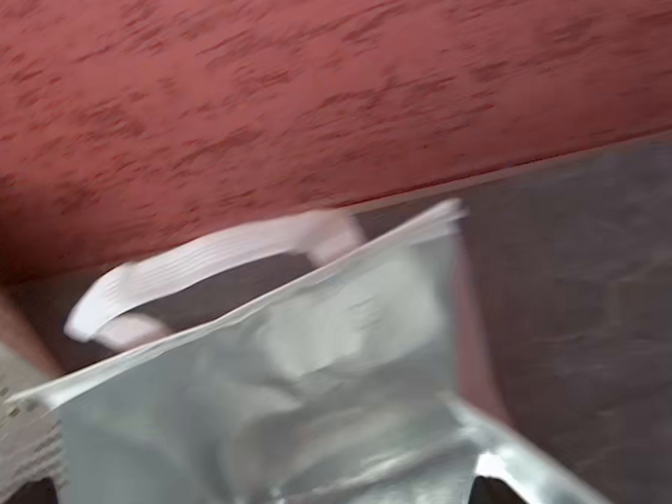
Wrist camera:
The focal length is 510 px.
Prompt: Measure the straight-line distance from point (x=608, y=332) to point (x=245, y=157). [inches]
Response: 15.5 inches

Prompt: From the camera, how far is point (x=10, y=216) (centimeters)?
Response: 65.1 centimeters

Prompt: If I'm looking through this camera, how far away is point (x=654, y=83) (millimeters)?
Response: 554 millimeters

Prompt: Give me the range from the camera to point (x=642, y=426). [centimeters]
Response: 43.3 centimeters

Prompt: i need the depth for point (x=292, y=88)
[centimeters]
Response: 52.7 centimeters

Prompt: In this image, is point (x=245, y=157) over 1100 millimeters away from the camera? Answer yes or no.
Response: no

